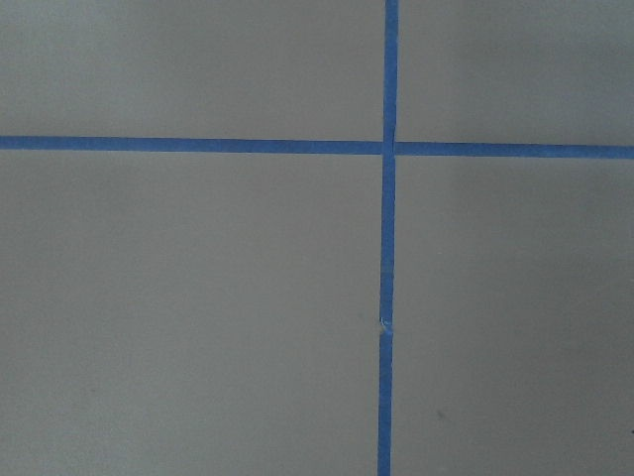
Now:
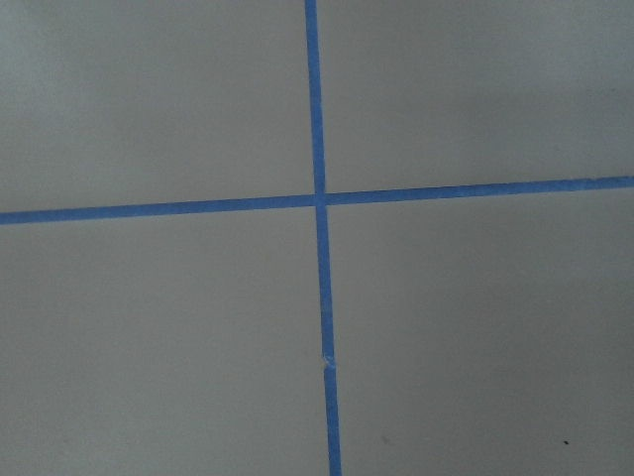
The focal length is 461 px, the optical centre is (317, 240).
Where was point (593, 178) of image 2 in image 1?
out of view
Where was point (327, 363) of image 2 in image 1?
[384, 328]
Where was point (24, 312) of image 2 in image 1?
[52, 250]
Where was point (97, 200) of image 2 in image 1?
[139, 131]
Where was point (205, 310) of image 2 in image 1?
[253, 262]
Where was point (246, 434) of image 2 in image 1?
[289, 399]
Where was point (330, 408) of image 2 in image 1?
[383, 377]
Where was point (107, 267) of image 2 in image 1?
[147, 206]
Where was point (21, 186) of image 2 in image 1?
[54, 109]
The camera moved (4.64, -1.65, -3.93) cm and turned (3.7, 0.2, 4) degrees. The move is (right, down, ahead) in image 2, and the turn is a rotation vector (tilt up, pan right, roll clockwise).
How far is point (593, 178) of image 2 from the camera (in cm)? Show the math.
In image 1: out of view, so can't triangulate
Estimated depth ≈ 39.7 cm
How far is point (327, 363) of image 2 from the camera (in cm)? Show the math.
In image 1: (384, 328)
Lens distortion: small
With the camera's turn undone = (384, 328) rotated by (-3.7, -0.2, -4) degrees = (390, 354)
Disparity in x = 390 - 327 = 63 px
Pixels from centre = 390 - 317 = 73 px
Depth = (focal length · move right - pixels from centre · move ahead) / disparity = (461 · 4.64 - 73 · (-3.93)) / 63 = (2139.04 - (-286.89)) / 63 = 2425.93 / 63 = 38.5 cm
